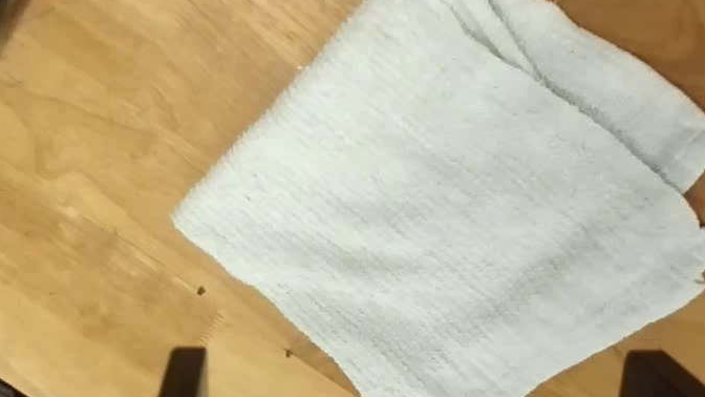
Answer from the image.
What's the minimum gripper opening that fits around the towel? 22.1 centimetres
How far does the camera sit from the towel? 40.7 centimetres
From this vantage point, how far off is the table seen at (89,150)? 44.0 centimetres
